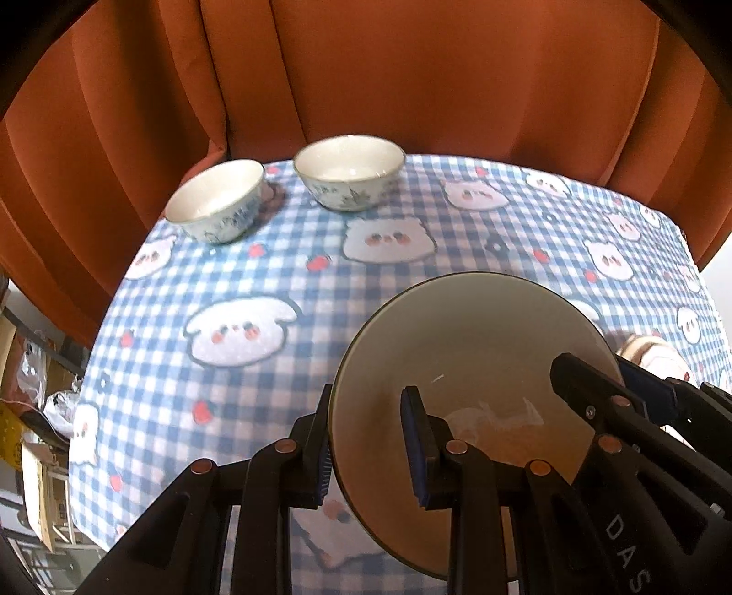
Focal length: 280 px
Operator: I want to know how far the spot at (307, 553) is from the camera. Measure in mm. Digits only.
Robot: 147
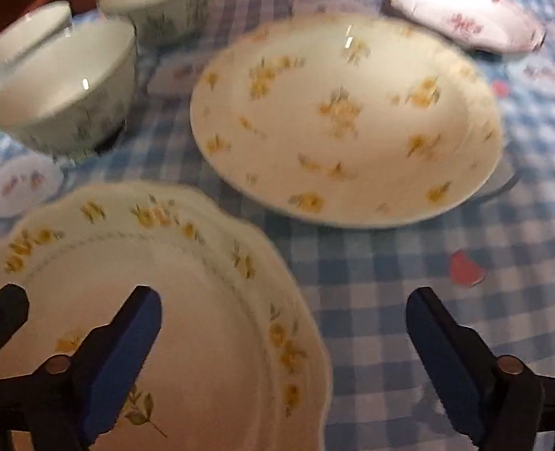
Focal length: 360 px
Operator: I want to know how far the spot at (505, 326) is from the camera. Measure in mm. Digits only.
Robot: 158
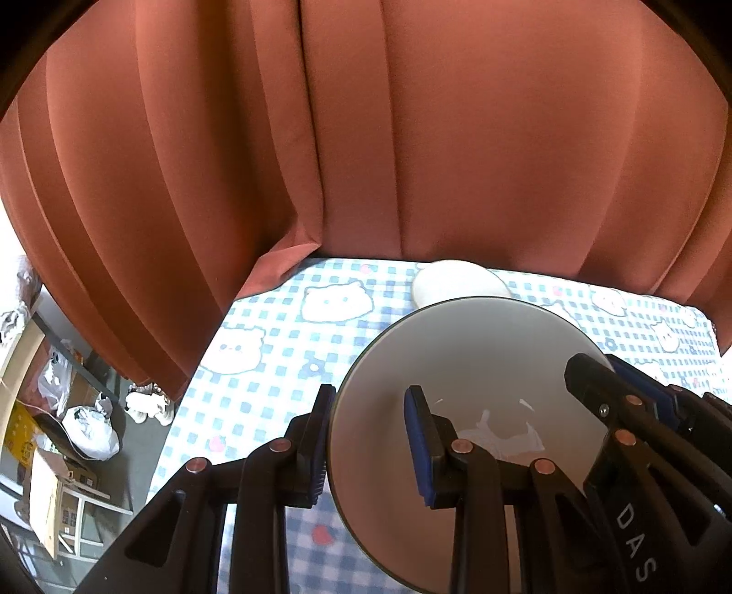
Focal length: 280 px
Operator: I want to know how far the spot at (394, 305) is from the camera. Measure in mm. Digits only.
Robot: 396
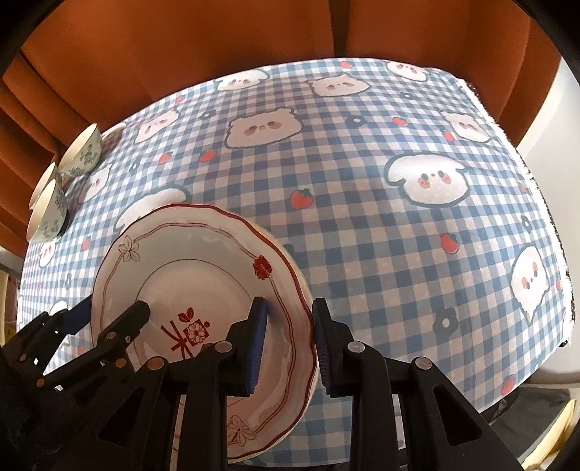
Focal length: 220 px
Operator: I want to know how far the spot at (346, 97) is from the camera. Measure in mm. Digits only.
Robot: 276
